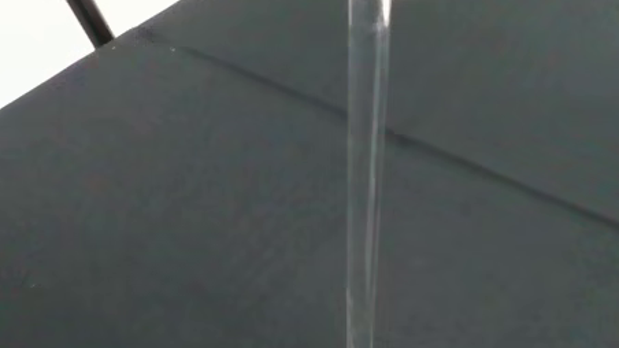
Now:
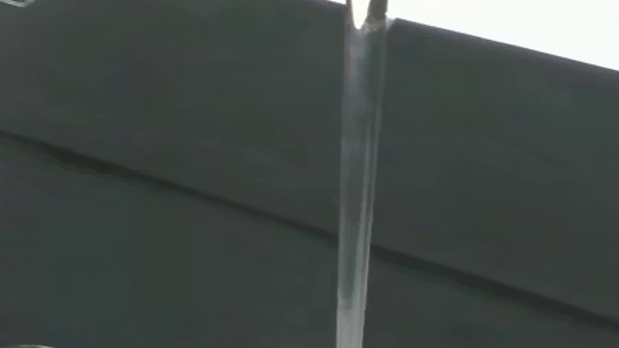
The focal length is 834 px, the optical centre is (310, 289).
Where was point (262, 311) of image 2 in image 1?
[598, 337]
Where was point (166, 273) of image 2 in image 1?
[484, 279]
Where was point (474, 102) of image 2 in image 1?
out of view
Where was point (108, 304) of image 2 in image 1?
[425, 307]
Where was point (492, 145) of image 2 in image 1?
out of view
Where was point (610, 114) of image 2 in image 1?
out of view
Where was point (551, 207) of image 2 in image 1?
out of view
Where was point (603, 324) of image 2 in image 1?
out of view
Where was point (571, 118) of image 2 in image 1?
out of view
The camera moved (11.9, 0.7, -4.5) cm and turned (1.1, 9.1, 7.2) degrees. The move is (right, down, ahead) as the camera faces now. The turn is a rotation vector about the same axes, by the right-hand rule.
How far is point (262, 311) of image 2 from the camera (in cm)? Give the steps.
Same point in image 1: (598, 337)
Lens distortion: small
Corrected for the turn = (598, 337) rotated by (-1.1, -9.1, -7.2) degrees = (461, 324)
Shift in x = 461 - 262 = 199 px
Pixels from centre = 461 - 310 = 151 px
Depth = (focal length * move right - pixels from centre * move ahead) / shift = (834 * 11.9 - 151 * (-4.5)) / 199 = (9924.6 - (-679.5)) / 199 = 10604.1 / 199 = 53.3 cm
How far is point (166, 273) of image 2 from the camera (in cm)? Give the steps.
Same point in image 1: (484, 279)
Lens distortion: small
Corrected for the turn = (484, 279) rotated by (-1.1, -9.1, -7.2) degrees = (348, 282)
Shift in x = 348 - 166 = 182 px
Pixels from centre = 348 - 310 = 38 px
Depth = (focal length * move right - pixels from centre * move ahead) / shift = (834 * 11.9 - 38 * (-4.5)) / 182 = (9924.6 - (-171)) / 182 = 10095.6 / 182 = 55.5 cm
